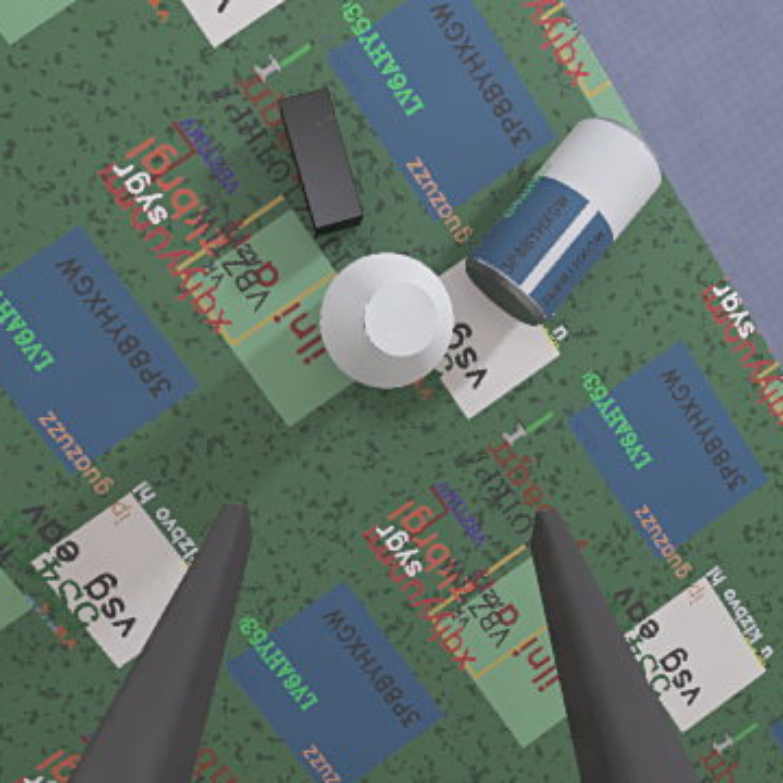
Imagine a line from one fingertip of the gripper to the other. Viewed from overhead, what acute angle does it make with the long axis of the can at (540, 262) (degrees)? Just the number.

51

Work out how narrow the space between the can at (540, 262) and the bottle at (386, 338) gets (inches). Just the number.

1.5

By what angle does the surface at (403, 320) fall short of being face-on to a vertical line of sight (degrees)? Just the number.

0

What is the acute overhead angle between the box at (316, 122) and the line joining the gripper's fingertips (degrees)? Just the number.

73

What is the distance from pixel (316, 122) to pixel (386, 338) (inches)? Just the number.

7.9

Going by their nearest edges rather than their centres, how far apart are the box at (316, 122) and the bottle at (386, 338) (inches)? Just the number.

1.3

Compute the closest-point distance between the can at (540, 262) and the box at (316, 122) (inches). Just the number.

2.8

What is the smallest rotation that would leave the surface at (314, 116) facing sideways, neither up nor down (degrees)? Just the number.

90

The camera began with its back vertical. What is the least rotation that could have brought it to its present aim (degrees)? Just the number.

82

